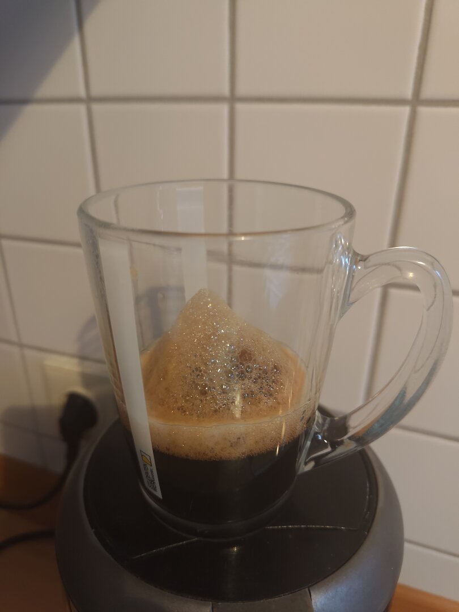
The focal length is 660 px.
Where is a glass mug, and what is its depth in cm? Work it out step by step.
Pixel: (240, 339)
Opposite edges: (219, 180), (262, 522)
Size in the image = √((262 - 219)² + (522 - 180)²) = 345 px
True size ≈ 11.1 cm
Depth = focal length · true size / size in the image = 660 · 11.1 / 345 = 21.2 cm
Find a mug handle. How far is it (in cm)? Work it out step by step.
Pixel: (414, 362)
Opposite edges: (344, 454), (427, 254)
Size in the image = √((427 - 344)² + (454 - 254)²) = 217 px
True size ≈ 6.9 cm
Depth = focal length · true size / size in the image = 660 · 6.9 / 217 = 21.0 cm
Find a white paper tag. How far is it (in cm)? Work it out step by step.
Pixel: (128, 353)
Opposite edges: (110, 239), (156, 495)
Size in the image = √((156 - 110)² + (495 - 239)²) = 260 px
True size ≈ 7.9 cm
Depth = focal length · true size / size in the image = 660 · 7.9 / 260 = 20.1 cm
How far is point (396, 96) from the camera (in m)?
0.238
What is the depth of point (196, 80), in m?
0.260
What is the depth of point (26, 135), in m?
0.300
